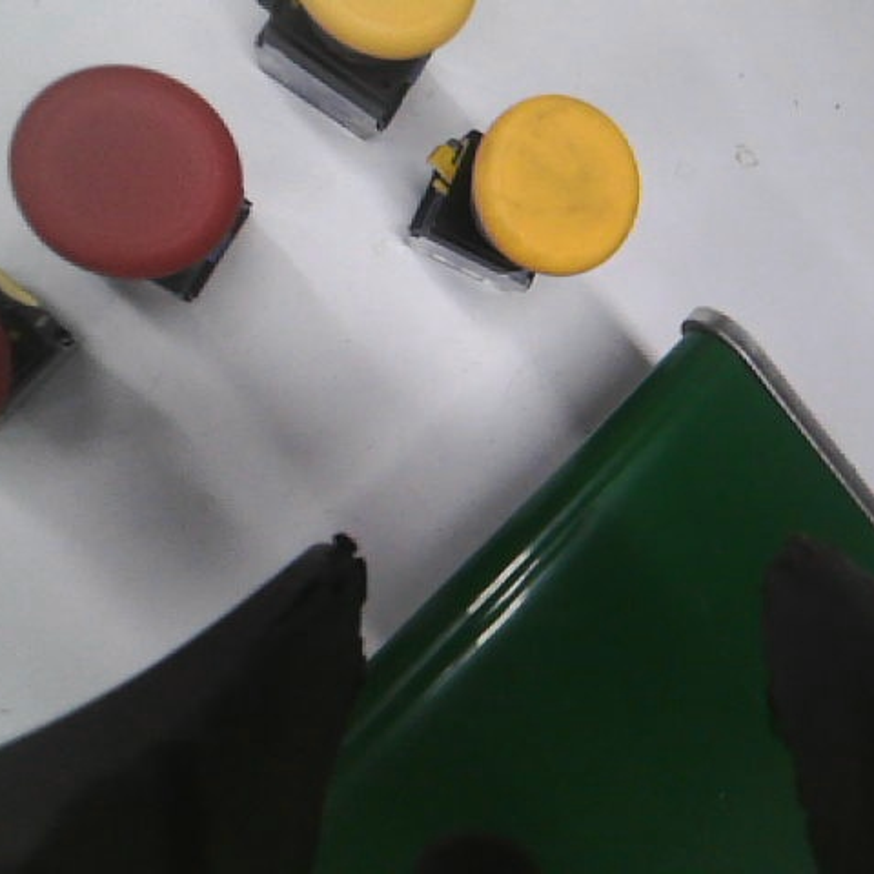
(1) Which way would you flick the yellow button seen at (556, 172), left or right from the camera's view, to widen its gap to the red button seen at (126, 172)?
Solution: right
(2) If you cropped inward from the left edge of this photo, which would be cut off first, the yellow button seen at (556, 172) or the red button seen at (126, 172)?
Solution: the red button
